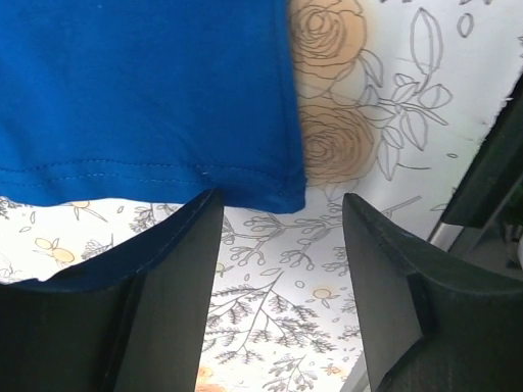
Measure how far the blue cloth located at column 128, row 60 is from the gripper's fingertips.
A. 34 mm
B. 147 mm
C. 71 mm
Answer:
C.
